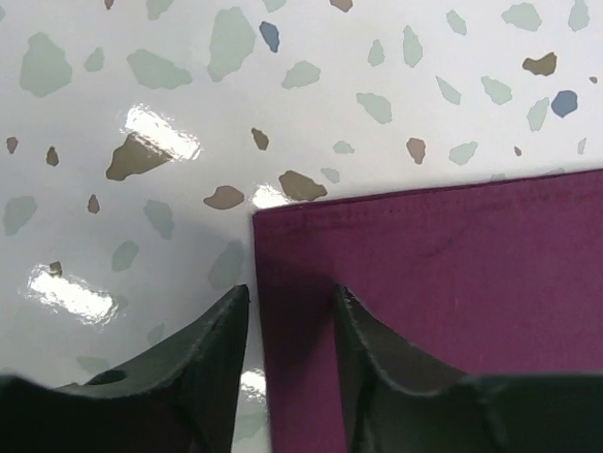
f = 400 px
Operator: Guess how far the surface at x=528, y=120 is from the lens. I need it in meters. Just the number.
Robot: 0.177
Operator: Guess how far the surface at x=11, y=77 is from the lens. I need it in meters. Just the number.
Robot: 0.129
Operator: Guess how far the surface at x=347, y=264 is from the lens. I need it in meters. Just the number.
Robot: 0.162
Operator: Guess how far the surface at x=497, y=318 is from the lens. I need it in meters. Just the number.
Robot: 0.183
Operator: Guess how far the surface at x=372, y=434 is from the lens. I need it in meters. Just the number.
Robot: 0.069
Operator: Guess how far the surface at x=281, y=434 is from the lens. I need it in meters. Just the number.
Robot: 0.162
